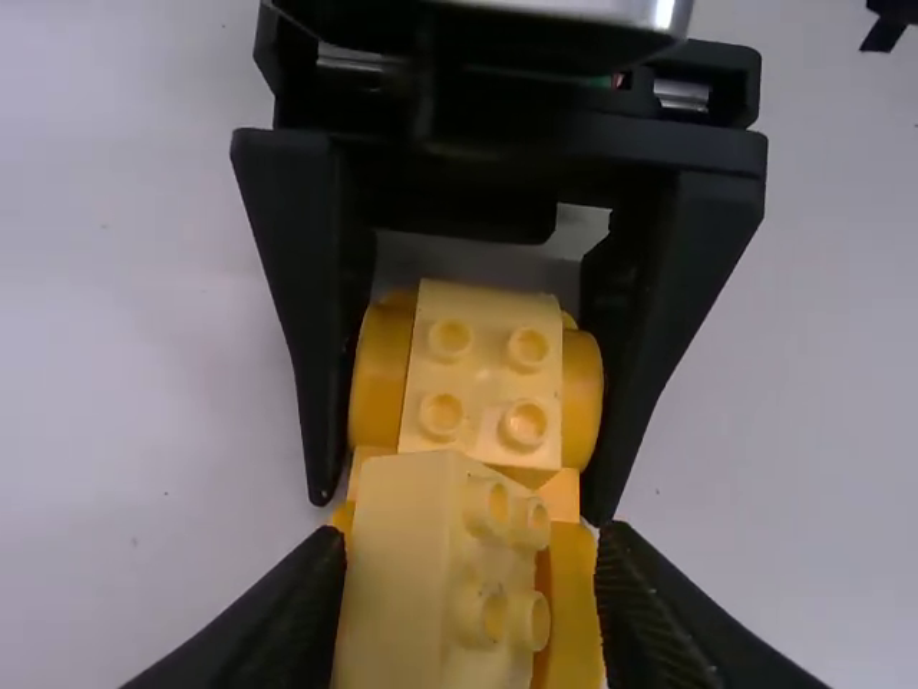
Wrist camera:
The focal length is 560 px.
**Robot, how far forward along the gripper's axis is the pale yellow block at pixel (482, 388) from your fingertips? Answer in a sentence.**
The axial distance from the jaws to the pale yellow block at pixel (482, 388) is 2.9 centimeters.

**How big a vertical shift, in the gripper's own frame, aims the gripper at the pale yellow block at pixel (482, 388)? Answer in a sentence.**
On the wrist cam picture, the pale yellow block at pixel (482, 388) is away from where the fingers aim, vertically, by 1.6 centimeters up.

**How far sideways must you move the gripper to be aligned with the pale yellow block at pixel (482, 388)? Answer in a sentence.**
Seen from the wrist camera, the pale yellow block at pixel (482, 388) is offset from the fingertips by 0.2 centimeters to the right.

